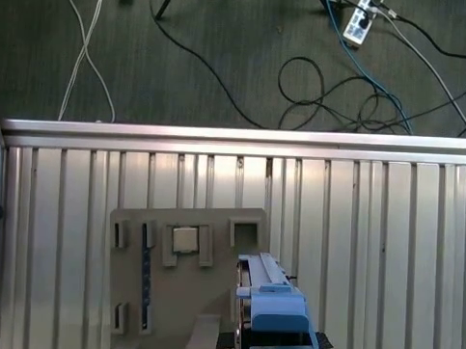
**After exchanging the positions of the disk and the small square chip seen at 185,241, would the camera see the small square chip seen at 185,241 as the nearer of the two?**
yes

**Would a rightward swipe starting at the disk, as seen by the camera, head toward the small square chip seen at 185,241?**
no

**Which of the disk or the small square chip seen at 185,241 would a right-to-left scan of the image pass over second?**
the small square chip

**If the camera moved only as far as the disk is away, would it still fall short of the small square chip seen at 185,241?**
yes

